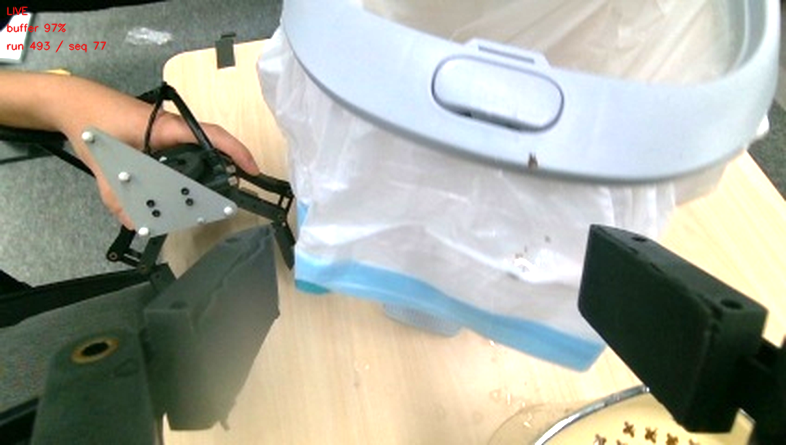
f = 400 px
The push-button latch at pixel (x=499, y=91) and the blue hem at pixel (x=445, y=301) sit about 0.094 m from each other.
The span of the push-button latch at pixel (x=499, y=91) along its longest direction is 0.039 m.
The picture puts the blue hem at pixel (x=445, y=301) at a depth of 0.180 m.
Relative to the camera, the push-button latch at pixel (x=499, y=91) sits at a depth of 0.126 m.
